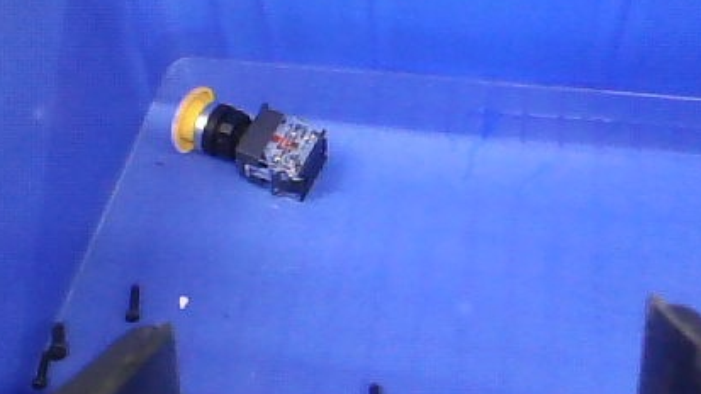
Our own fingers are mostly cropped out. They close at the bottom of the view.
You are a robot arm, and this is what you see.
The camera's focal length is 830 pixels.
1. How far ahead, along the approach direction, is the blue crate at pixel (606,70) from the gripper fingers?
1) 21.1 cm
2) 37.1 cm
2
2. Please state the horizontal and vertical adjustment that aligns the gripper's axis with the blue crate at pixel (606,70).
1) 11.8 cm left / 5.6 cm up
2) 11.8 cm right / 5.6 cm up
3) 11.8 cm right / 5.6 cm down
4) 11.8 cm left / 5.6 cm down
3
